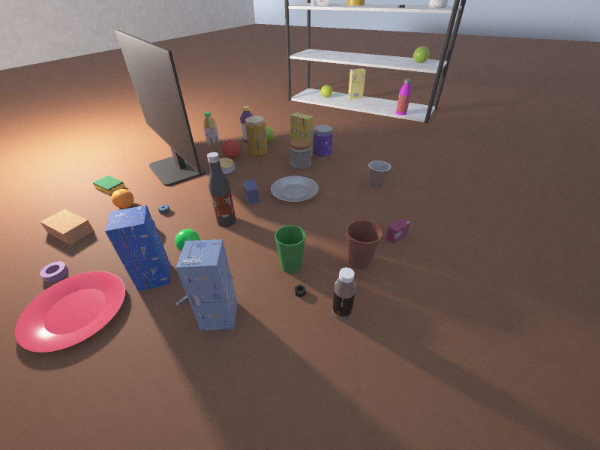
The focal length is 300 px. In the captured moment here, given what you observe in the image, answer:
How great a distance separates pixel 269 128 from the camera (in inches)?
54.70

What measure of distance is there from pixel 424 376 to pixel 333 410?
19.1 centimetres

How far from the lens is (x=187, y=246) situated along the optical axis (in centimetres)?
58.0

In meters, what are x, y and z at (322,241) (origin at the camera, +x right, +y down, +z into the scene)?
(0.065, 0.049, 0.885)

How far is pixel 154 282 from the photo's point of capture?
74.9cm

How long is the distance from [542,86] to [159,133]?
97.67 inches

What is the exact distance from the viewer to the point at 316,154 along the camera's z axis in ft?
4.293

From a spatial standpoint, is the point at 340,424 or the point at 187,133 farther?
the point at 187,133

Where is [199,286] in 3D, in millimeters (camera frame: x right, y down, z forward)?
(-191, 116, 572)

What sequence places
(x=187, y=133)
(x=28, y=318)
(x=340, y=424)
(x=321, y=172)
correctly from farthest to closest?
(x=321, y=172) → (x=187, y=133) → (x=28, y=318) → (x=340, y=424)

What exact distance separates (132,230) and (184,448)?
421mm

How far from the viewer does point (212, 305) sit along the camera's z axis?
612 millimetres

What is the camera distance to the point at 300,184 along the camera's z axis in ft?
3.697

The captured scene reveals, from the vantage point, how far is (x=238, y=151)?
1.278m

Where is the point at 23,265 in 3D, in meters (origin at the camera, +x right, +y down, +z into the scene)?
(-0.754, 0.112, 0.825)

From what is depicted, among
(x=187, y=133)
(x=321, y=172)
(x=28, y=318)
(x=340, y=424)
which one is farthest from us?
(x=321, y=172)

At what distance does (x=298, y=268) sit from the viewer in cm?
78.9

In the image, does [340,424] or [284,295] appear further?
[284,295]

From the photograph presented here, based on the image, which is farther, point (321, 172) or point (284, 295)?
point (321, 172)

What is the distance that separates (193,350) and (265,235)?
0.384 metres

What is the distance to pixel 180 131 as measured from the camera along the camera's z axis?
0.964 m

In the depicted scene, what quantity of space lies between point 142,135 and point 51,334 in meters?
1.124

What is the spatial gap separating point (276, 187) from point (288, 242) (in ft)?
1.165
